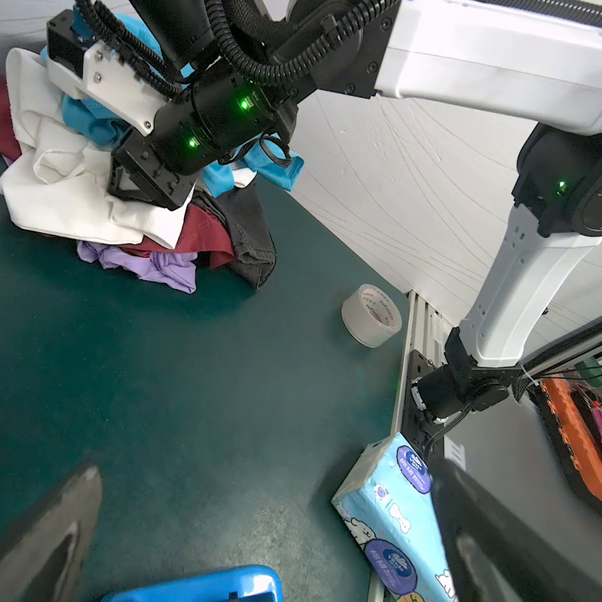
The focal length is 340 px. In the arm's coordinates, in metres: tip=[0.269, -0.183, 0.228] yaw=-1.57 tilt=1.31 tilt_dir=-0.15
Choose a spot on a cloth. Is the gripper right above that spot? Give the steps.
Cloth: at (168, 268)
Where the gripper would land: (101, 597)
Error right in the picture: about -0.022 m, after correcting for the viewing angle (in raw pixels, the point is right of the landing spot)
Error up in the picture: about 0.277 m
Picture right, in the arm's axes = (cos(yaw), sin(yaw)) = (cos(-1.57), sin(-1.57)) = (0.001, -1.000)
Picture up, in the arm's axes = (-sin(yaw), cos(yaw)) = (1.000, 0.001)
Move = error right * picture right + error up * picture up = -0.022 * (0.001, -1.000) + 0.277 * (1.000, 0.001) = (0.277, 0.022) m
Goal = tip + move = (0.269, -0.183) + (0.277, 0.022) = (0.546, -0.161) m
Length of the move = sqrt(0.277^2 + 0.022^2) = 0.278 m
Lined up (within 0.02 m)? 0.278 >= 0.02, so no
